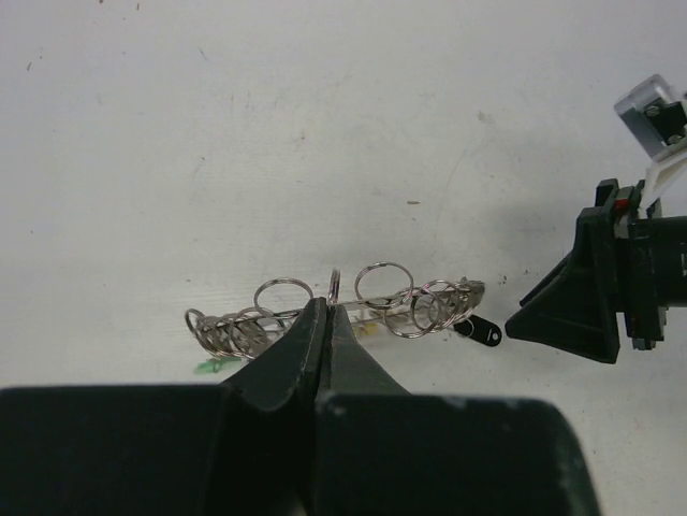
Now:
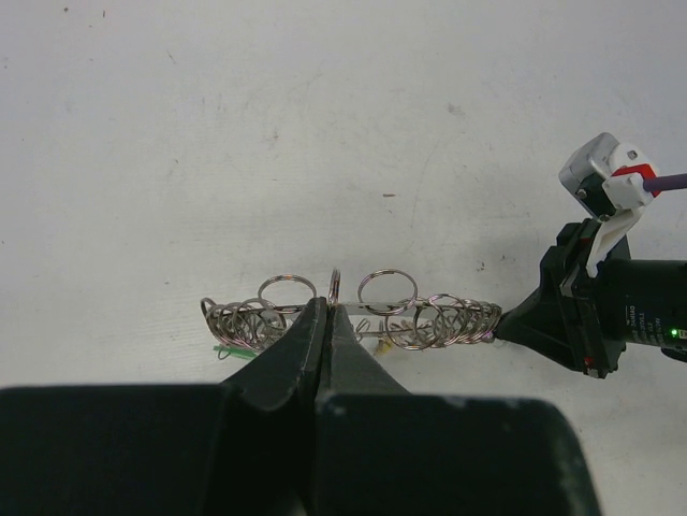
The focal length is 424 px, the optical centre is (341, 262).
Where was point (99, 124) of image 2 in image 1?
[128, 118]
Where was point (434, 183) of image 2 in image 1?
[459, 192]
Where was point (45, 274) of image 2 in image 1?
[71, 266]
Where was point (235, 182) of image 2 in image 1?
[260, 182]
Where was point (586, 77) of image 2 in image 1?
[623, 89]
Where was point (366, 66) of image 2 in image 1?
[397, 69]
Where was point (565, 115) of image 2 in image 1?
[598, 128]
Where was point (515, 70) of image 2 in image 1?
[549, 79]
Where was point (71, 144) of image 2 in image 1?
[100, 137]
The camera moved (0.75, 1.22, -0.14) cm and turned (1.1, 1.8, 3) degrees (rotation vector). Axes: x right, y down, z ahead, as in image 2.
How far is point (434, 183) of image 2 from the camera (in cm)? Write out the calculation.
Match in image 1: (459, 192)
Lens distortion: small
With the camera's turn undone = (459, 192) rotated by (-1.1, -1.8, -3) degrees = (441, 195)
Shift in y = 195 - 183 = 12 px
Pixels from centre = 195 - 262 = -67 px
Depth = (focal length * move down - pixels from centre * move ahead) / shift = (424 * 1.22 - (-67) * (-0.14)) / 12 = (517.28 - 9.38) / 12 = 507.9 / 12 = 42.3 cm
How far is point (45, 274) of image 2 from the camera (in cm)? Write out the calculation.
Match in image 1: (71, 266)
Lens distortion: small
With the camera's turn undone = (71, 266) rotated by (-1.1, -1.8, -3) degrees = (53, 289)
Shift in y = 289 - 274 = 15 px
Pixels from centre = 289 - 262 = 27 px
Depth = (focal length * move down - pixels from centre * move ahead) / shift = (424 * 1.22 - 27 * (-0.14)) / 15 = (517.28 - (-3.78)) / 15 = 521.06 / 15 = 34.7 cm
